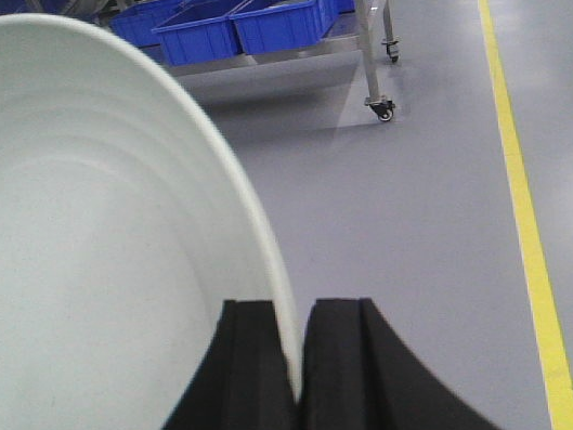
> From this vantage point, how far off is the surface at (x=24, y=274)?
20.2 cm.
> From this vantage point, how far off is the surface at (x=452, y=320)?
133.7 cm.
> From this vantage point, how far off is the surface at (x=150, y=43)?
274.9 cm.
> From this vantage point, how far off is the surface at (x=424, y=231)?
163.6 cm.
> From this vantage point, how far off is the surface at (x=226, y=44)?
219.4 cm.
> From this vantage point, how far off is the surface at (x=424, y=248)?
157.3 cm.
